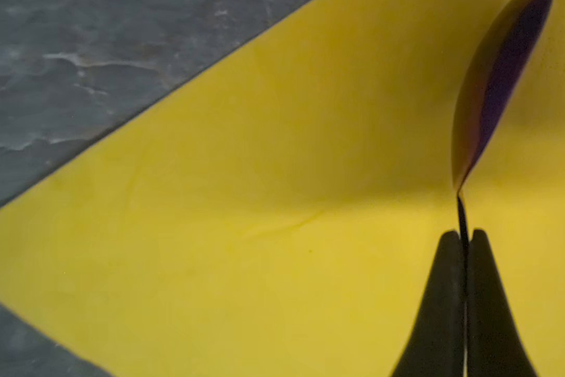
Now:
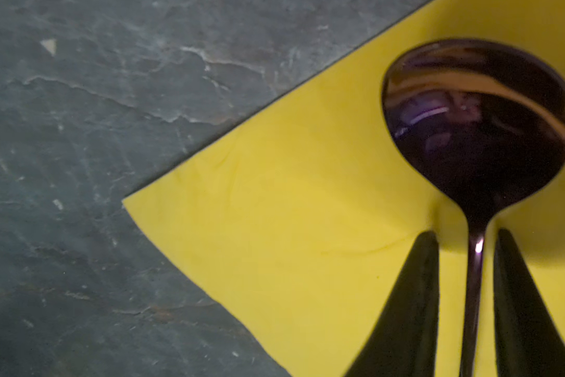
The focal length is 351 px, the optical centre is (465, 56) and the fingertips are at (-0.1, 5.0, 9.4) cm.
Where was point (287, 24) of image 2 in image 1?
[182, 14]
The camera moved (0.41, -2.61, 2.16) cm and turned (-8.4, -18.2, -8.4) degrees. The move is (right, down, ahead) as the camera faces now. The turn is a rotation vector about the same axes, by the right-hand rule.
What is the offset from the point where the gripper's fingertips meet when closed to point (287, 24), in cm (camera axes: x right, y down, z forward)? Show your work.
In image 1: (182, 14)
Lens distortion: small
Corrected for the turn = (182, 14) rotated by (8.4, 18.2, 8.4) degrees = (337, -56)
Disparity in y = -56 − 24 = -80 px
Pixels from centre = -56 − 56 = -112 px
Depth = (focal length × move down − pixels from centre × move ahead) ÷ disparity = (351 × (-2.61) − (-112) × 2.16) ÷ (-80) = (-916.11 − (-241.92)) ÷ (-80) = -674.19 ÷ (-80) = 8.4 cm
Right of the camera = (x − centre x) × depth ÷ focal length = (287 − 465) × 8.4 ÷ 351 = -4.3 cm
Down from the camera = (y − centre y) × depth ÷ focal length = (24 − 56) × 8.4 ÷ 351 = -0.8 cm
Offset = (right, down, depth) − fingertips = (-4.3, -0.8, 8.4) − (-0.1, 5.0, 9.4) = (-4.2, -5.8, -1.0) cm
Would closing now pinch that exact spot? no
